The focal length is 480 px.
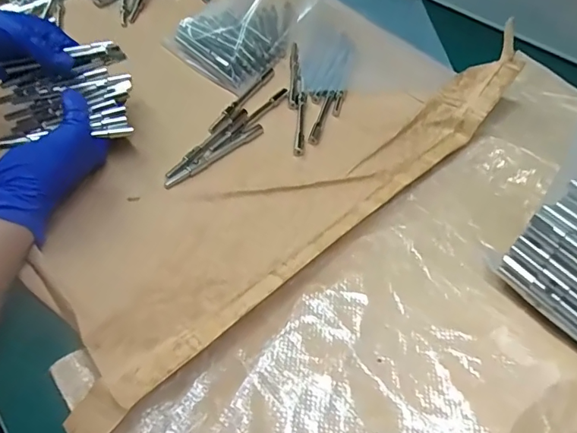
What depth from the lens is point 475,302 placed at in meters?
0.359

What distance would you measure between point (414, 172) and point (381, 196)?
41 millimetres

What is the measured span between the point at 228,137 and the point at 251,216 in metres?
0.106

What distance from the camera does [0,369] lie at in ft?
1.182

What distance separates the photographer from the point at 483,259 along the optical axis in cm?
38.1

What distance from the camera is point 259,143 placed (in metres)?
0.479

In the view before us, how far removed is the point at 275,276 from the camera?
13.89 inches

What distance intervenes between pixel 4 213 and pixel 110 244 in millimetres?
82

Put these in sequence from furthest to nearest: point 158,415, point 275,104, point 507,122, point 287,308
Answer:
point 275,104
point 507,122
point 287,308
point 158,415

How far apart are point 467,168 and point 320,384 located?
235mm

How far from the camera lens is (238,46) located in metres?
0.536

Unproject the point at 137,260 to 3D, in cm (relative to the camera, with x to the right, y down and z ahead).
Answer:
(-12.2, 3.5, 39.3)

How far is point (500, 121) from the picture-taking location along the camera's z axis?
18.48 inches

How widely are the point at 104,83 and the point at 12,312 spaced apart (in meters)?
0.233

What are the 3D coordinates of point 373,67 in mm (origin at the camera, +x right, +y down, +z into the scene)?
(95, -166, 540)

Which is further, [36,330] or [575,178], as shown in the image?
[36,330]

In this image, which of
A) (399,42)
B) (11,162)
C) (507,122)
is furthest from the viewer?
(399,42)

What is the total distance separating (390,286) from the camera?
363 mm

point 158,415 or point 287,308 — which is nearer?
point 158,415

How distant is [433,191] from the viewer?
417 millimetres

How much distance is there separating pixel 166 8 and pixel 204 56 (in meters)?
0.162

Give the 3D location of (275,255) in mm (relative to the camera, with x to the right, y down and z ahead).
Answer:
(-10, 31, 386)
